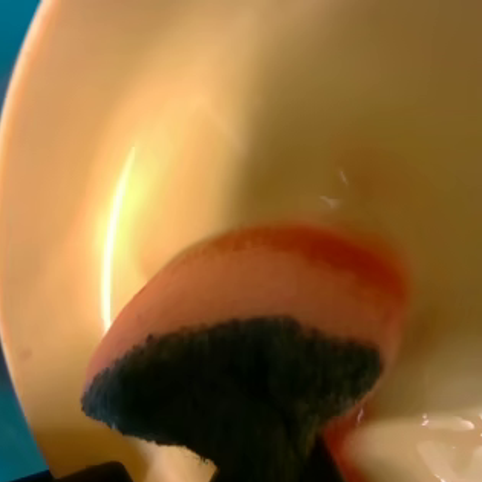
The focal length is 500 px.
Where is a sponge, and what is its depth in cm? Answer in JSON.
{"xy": [245, 351], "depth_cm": 7.8}
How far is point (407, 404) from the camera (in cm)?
9.3
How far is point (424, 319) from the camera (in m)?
0.09
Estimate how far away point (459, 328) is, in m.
0.08
